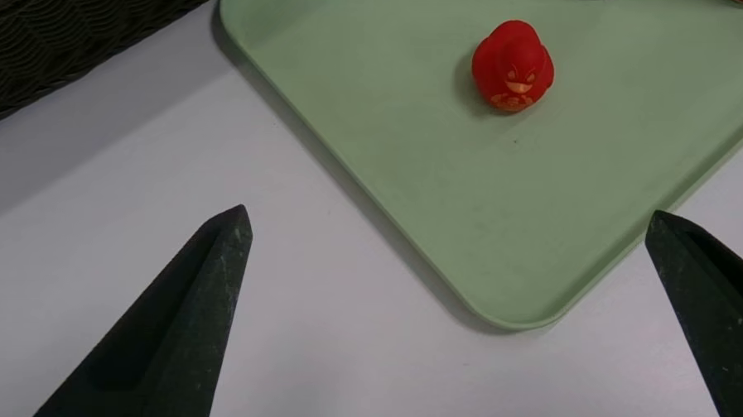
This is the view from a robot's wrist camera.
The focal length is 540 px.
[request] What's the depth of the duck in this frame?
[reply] About 11 inches.
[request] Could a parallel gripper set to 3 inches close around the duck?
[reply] yes
